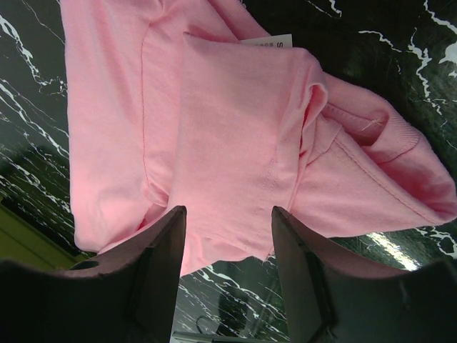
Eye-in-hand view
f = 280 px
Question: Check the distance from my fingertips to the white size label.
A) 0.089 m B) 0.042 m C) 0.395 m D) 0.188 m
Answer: A) 0.089 m

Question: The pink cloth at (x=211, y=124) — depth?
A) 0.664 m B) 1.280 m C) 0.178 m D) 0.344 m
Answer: C) 0.178 m

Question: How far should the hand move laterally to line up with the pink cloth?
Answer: Left by 0.011 m

